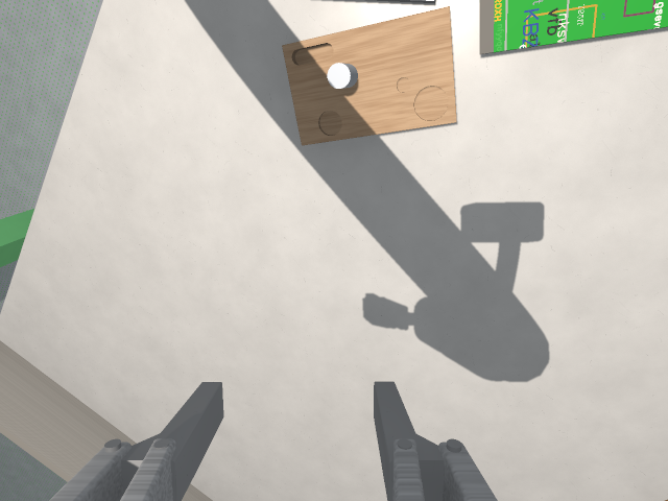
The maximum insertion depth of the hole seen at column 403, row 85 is 3 millimeters.
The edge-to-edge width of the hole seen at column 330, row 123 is 27 millimeters.
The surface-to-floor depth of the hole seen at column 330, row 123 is 5 millimeters.
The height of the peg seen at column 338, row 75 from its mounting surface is 35 millimeters.
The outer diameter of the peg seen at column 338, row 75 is 23 millimeters.
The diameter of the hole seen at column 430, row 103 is 34 millimeters.
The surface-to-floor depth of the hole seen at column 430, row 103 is 3 millimeters.
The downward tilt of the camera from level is 62 degrees.
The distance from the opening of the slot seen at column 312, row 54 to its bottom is 10 millimeters.
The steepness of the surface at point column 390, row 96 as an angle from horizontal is 0 degrees.
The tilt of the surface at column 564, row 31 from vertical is 90 degrees.
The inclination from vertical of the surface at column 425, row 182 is 90 degrees.
